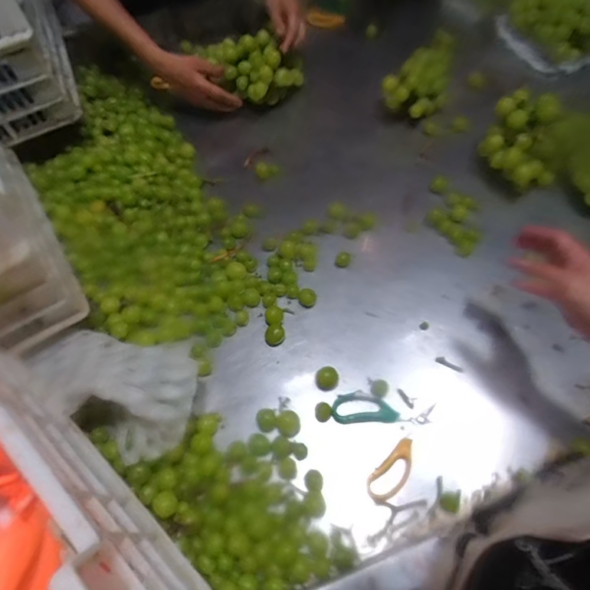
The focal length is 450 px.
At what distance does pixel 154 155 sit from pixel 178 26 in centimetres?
33.5

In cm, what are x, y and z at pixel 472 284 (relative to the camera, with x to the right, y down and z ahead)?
(25.3, -1.5, 64.0)

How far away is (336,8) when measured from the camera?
0.946 meters

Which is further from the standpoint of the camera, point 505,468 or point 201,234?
point 201,234

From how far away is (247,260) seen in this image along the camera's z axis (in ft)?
2.250

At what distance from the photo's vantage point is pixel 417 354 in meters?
0.604

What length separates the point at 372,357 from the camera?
2.001 feet

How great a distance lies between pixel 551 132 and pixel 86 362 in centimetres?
70.0

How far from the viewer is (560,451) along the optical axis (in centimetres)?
52.2

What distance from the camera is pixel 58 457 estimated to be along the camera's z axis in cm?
41.5

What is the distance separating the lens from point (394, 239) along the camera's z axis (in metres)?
0.700

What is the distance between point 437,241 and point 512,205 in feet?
0.420

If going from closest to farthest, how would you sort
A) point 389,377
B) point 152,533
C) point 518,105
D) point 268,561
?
point 152,533, point 268,561, point 389,377, point 518,105

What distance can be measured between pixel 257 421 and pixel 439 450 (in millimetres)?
226

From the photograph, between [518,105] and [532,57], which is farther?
[532,57]

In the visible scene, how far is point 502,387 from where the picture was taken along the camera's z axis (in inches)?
22.51

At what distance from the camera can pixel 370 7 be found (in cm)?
92.0

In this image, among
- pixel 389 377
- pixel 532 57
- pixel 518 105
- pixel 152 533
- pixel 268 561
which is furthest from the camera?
pixel 532 57

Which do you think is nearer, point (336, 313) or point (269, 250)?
point (336, 313)

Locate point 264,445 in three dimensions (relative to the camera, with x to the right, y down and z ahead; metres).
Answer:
(-0.037, 0.185, 0.553)

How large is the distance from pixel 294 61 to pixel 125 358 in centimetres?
61.0

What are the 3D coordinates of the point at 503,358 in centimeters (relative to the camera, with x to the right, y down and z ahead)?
(27.4, 8.4, 59.1)

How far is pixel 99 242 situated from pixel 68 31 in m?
0.469
